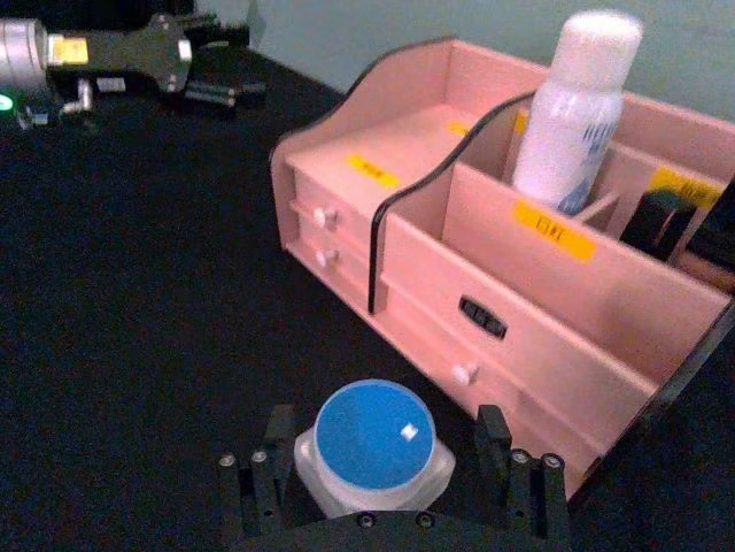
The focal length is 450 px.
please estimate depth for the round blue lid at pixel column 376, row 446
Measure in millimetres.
Roughly 197 mm
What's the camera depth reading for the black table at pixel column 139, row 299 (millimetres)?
Roughly 336 mm
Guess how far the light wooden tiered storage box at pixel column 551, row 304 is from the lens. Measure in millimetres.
Roughly 268 mm
